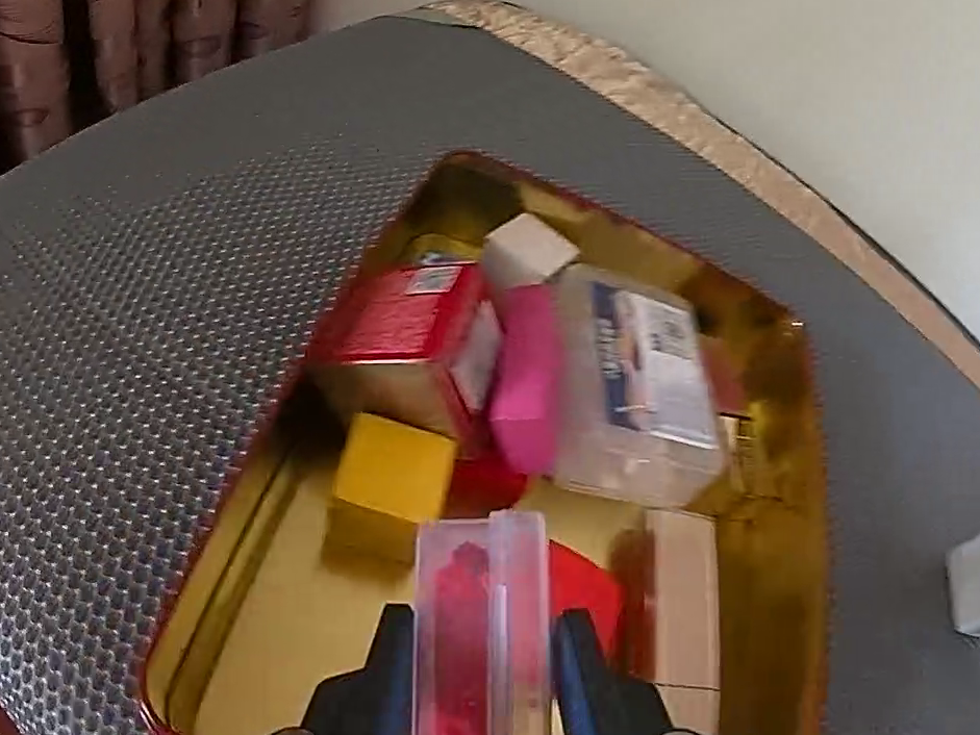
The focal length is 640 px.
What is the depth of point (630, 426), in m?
0.221
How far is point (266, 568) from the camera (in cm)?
19.5
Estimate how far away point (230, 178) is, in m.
0.274
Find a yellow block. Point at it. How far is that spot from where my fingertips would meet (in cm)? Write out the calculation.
Where the fingertips would meet: pixel (481, 617), depth ≈ 13.1 cm
Yellow block: pixel (394, 469), depth ≈ 18.8 cm
Ahead = object depth - fingertip depth = 18.8 - 13.1 = 5.7 cm
Right of the fingertips ≈ -2.6 cm
Down from the fingertips ≈ -3.0 cm
Distance = sqrt(ahead^2 + right^2 + down^2) = sqrt(5.7^2 + (-2.6)^2 + (-3.0)^2) = 6.9 cm
